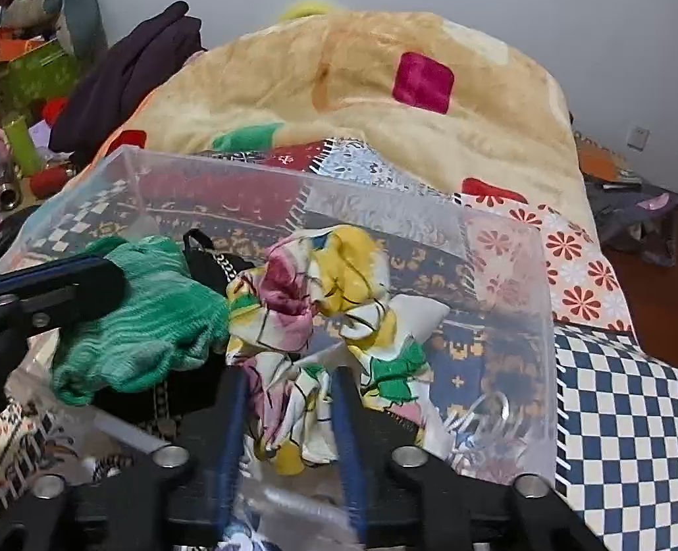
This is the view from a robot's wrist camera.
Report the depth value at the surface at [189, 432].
8 cm
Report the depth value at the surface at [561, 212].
44 cm
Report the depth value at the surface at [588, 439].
19 cm
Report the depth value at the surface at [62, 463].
16 cm
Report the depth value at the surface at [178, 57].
69 cm
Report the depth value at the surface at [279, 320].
14 cm
